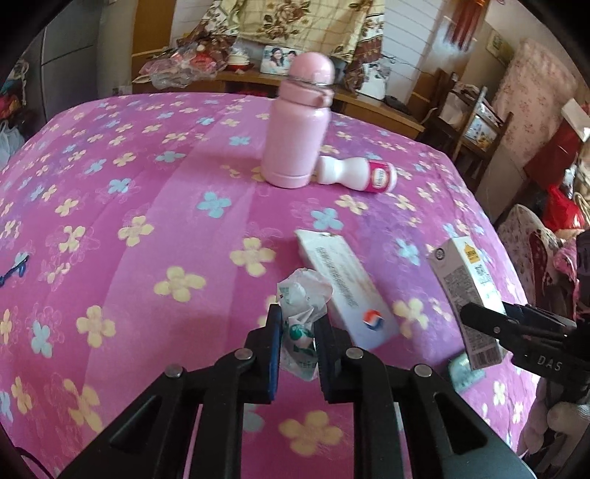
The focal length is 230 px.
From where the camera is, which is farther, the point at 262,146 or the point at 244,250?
the point at 262,146

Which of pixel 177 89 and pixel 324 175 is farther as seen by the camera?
pixel 177 89

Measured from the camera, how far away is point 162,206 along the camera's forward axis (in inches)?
8.44

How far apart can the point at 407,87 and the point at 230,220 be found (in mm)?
1710

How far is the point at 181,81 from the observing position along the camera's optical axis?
0.84 m

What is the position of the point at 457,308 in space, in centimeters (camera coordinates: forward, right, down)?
(14.8, 13.5, 4.5)

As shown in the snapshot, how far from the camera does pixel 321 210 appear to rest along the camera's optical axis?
0.859ft

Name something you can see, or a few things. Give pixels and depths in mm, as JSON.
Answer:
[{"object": "crumpled plastic wrapper", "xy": [302, 295], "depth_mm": 110}]

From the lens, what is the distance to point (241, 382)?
6.3cm

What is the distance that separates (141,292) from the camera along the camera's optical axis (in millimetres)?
155

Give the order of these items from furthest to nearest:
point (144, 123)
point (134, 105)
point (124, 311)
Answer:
point (134, 105) → point (144, 123) → point (124, 311)

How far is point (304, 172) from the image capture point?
260 mm

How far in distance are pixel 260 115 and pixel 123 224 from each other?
1.222 ft

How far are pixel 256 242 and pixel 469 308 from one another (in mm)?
197

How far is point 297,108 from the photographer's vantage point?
7.64 inches

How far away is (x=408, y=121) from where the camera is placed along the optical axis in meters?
1.09

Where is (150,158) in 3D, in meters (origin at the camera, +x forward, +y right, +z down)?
(0.262, -0.211, -0.139)

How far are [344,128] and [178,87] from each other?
1029 millimetres
